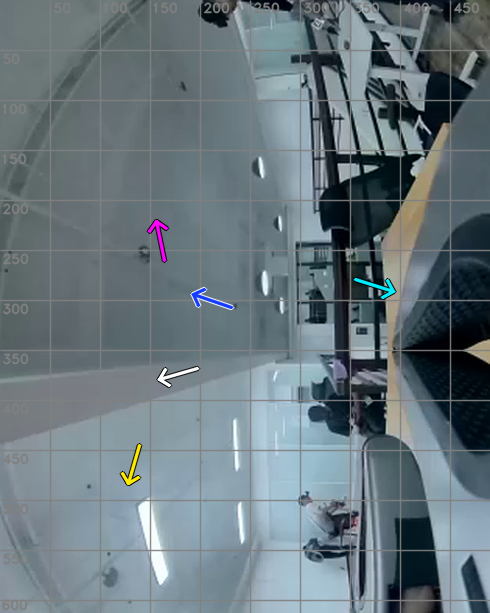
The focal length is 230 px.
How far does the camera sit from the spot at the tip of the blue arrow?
About 4.42 m.
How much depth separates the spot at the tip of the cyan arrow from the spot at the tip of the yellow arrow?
About 1.54 m.
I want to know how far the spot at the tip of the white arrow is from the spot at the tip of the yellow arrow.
About 2.29 m.
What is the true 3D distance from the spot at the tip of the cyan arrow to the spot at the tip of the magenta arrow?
About 3.48 m.
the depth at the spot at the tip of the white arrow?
About 1.59 m.
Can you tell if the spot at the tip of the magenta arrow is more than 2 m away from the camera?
Yes.
